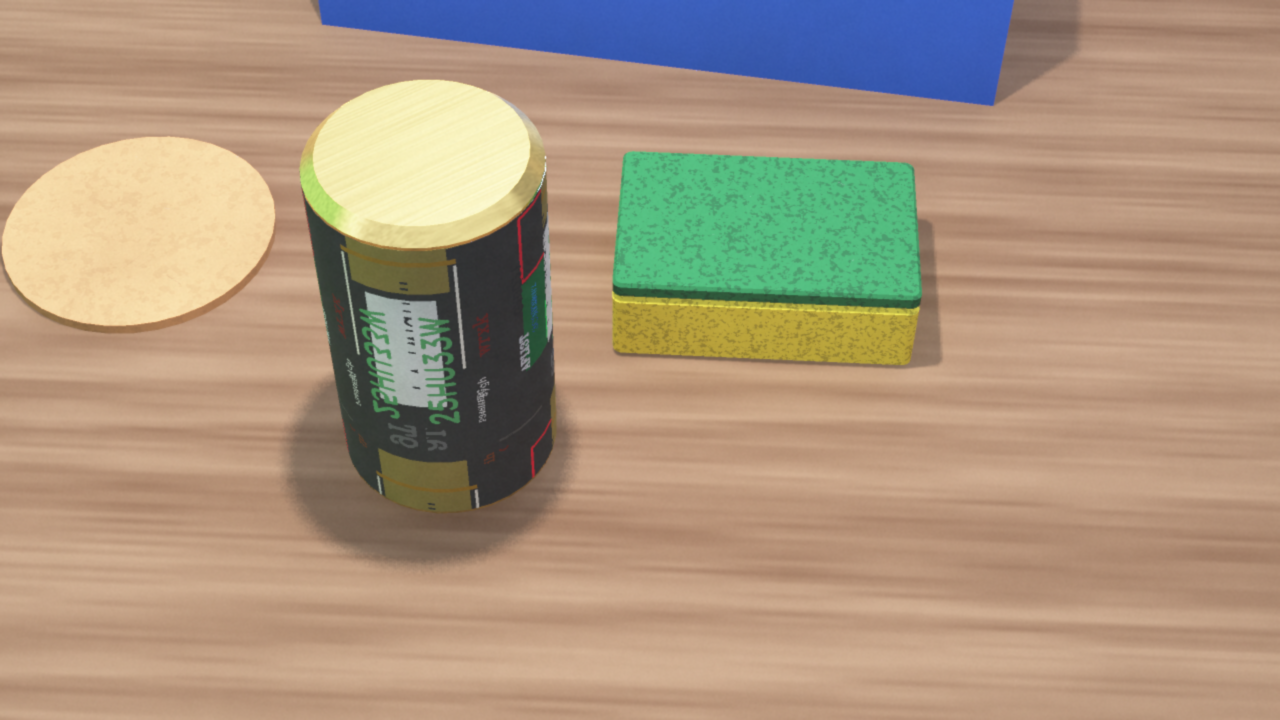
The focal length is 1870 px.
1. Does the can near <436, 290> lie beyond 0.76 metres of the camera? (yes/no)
No
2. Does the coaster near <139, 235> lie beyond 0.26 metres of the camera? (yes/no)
Yes
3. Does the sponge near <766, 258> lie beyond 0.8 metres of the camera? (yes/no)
No
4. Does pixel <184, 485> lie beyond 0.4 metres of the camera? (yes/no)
Yes
